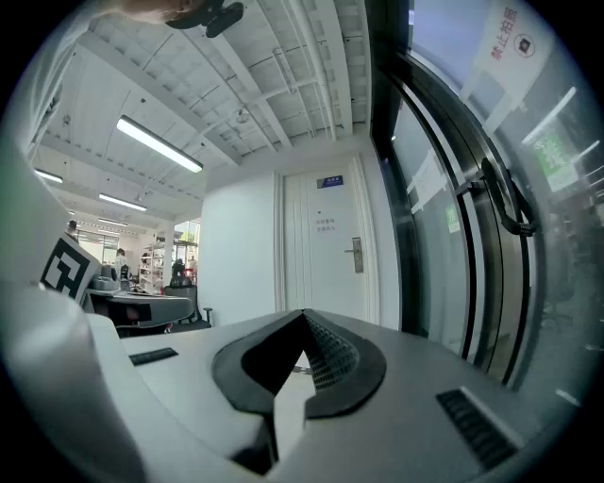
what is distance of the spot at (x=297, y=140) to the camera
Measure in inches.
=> approx. 65.6 in
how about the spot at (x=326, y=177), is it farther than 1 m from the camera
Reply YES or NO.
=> YES
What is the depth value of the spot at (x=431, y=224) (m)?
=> approx. 0.736 m
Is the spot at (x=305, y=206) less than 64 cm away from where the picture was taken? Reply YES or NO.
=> NO
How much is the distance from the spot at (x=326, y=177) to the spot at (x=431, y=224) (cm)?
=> approx. 112.2 cm
